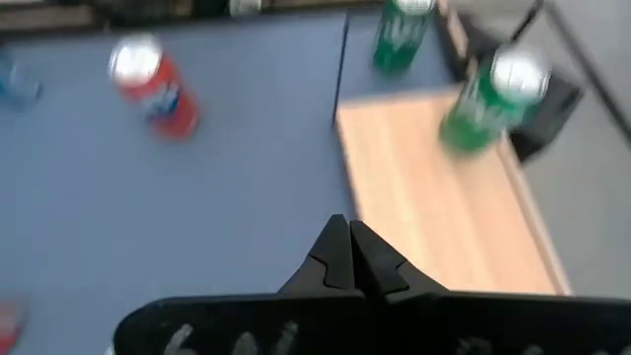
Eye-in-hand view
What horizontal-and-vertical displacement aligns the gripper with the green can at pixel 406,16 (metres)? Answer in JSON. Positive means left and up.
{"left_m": -0.094, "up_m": 0.105}
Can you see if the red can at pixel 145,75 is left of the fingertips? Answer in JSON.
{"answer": true}
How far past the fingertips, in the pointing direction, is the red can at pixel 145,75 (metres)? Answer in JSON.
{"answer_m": 0.253}
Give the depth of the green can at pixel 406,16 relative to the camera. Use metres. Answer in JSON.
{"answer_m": 0.392}
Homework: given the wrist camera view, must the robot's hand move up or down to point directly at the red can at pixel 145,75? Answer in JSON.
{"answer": "up"}
